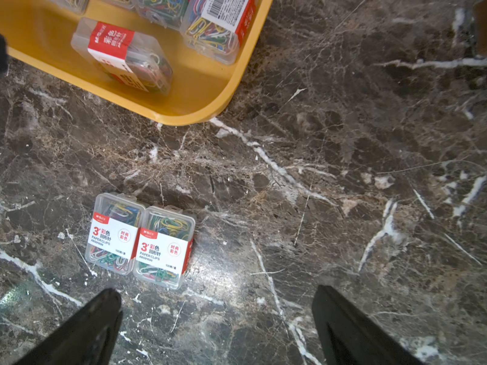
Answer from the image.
- whats the distance gripper tips -> the storage box at 211,110
[millimeters] Answer in JSON.
- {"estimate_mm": 104}
